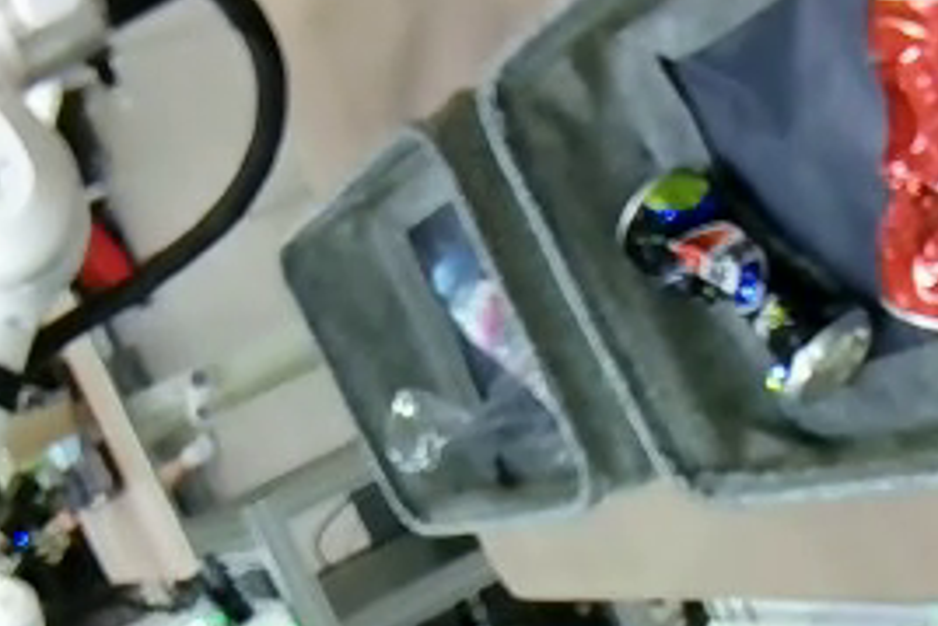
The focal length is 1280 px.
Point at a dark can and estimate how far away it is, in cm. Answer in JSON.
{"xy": [691, 239], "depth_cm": 53.7}
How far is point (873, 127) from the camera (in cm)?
48.0
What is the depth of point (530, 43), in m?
0.519
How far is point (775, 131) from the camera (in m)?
0.524
